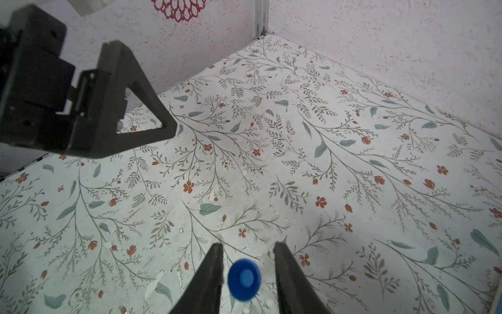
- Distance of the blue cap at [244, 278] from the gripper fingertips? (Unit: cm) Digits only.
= 1.3
